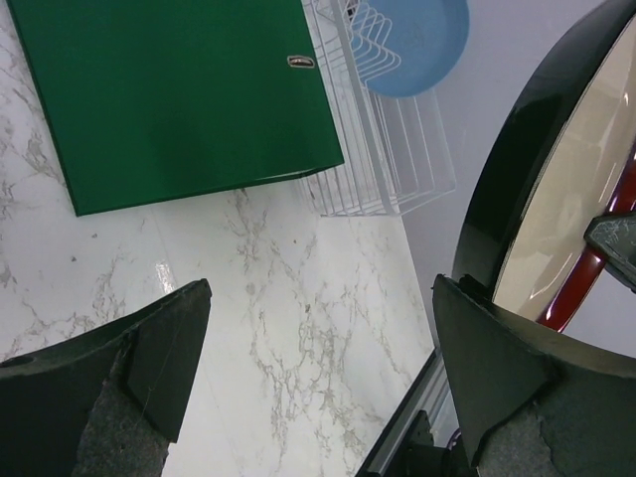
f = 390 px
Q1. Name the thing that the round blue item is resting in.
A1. The white wire rack.

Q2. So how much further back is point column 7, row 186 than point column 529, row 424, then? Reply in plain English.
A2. It's 166mm farther away.

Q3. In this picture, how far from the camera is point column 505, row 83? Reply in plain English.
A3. Roughly 681mm from the viewpoint.

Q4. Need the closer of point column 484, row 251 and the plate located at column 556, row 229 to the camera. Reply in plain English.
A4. Point column 484, row 251 sits closer.

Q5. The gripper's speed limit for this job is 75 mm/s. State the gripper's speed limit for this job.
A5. The gripper's speed limit is 75 mm/s.

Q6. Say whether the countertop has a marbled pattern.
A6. Yes, the countertop has a marbled pattern.

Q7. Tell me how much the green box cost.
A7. The price of the green box can't be told from a photo.

